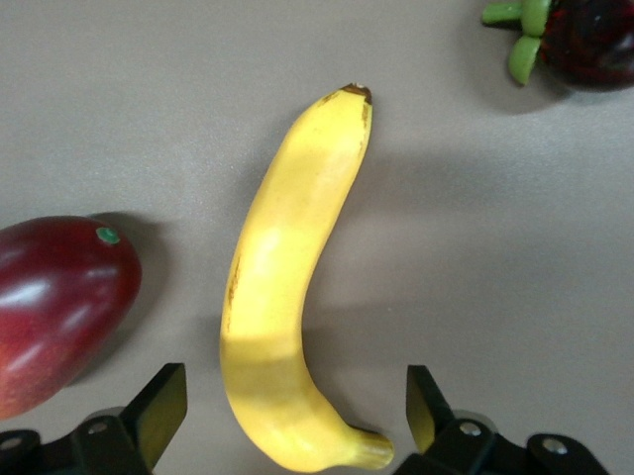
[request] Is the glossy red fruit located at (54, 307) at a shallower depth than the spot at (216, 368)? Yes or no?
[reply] Yes.
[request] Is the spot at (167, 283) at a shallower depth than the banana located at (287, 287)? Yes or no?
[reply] No.
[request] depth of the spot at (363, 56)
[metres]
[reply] The camera sees the spot at (363, 56) at a depth of 0.185m.
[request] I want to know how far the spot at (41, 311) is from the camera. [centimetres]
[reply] Measured from the camera, the spot at (41, 311) is 14.6cm away.
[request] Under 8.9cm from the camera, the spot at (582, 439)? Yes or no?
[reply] No.
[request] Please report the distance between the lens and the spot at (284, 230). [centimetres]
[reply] The distance between the lens and the spot at (284, 230) is 16.0cm.
